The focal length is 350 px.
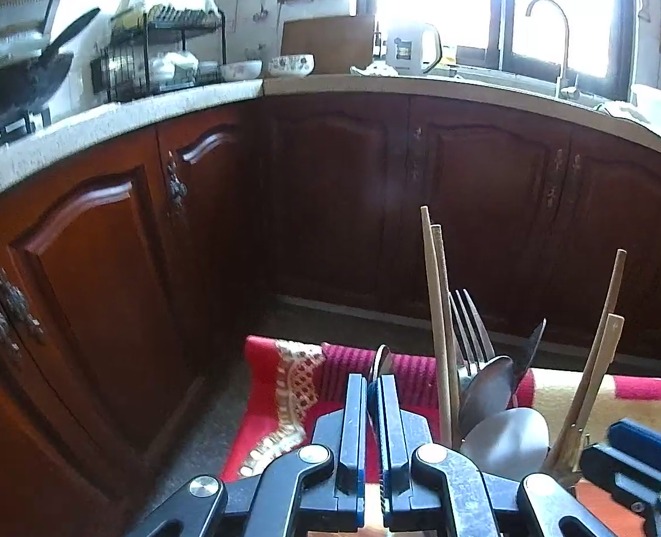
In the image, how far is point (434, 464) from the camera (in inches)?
2.75

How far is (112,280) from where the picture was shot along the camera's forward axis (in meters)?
0.55

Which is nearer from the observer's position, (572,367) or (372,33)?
(572,367)

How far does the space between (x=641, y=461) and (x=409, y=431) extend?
11.3 centimetres

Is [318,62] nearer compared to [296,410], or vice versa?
[296,410]

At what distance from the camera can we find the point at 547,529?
0.141 ft

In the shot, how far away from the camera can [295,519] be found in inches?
2.25

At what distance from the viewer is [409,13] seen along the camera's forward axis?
118.2cm

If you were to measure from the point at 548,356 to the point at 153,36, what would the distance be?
5.524 feet

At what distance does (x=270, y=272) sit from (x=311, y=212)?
28.0 centimetres

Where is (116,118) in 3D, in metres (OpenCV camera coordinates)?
(-0.359, -0.255, 0.467)

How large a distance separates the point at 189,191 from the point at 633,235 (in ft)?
3.72

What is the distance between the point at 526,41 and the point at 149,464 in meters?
1.83

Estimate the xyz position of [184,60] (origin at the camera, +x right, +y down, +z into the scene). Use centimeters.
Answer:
(-49.9, -69.8, 95.4)

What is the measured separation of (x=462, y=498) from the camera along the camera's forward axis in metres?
0.06

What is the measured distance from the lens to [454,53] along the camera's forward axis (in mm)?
1154

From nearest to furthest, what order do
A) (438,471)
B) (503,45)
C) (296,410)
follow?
(438,471)
(296,410)
(503,45)

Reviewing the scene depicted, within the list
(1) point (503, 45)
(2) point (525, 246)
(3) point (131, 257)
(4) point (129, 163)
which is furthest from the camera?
(1) point (503, 45)

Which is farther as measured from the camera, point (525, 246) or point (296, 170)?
point (296, 170)

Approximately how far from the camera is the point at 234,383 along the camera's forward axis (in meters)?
0.95

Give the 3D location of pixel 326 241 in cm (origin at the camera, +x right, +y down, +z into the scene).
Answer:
(-1.3, -8.1, 107.5)

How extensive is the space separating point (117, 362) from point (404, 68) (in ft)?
3.91

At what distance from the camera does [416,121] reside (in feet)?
2.62
